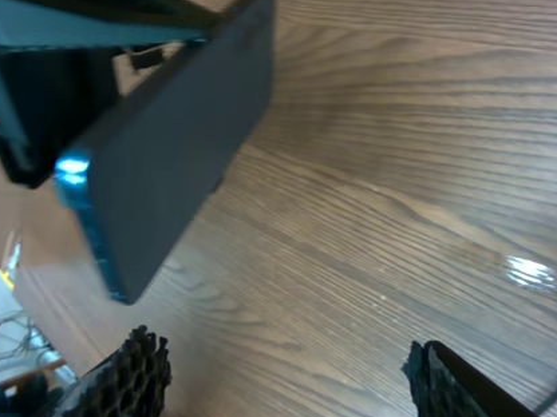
(1) The spot at column 178, row 374 nearer to the lens than the spot at column 425, row 243?
Solution: No
(2) Between the spot at column 2, row 197 and the spot at column 212, row 237, which is nearer the lens? Reply in plain English.
Solution: Of the spot at column 212, row 237 and the spot at column 2, row 197, nearest the camera position is the spot at column 212, row 237.
(3) Depth reading at the spot at column 387, row 22? Reply in plain English.
Solution: The estimated depth of the spot at column 387, row 22 from the camera is 34.8 cm.
(4) What's the distance to the spot at column 379, row 111 from the camera position? Reply in plain English.
Solution: In camera coordinates, the spot at column 379, row 111 has a depth of 35.2 cm.
(5) Camera-to-spot at column 372, row 199 range? Reply in plain English.
Solution: From the lens, the spot at column 372, row 199 is about 35.6 cm away.
(6) What is the distance between the spot at column 178, row 374 and the spot at column 372, row 199, measured point to point? Reply in plain English.
Solution: Taking depth into account, the spot at column 178, row 374 and the spot at column 372, row 199 are 32.5 cm apart.
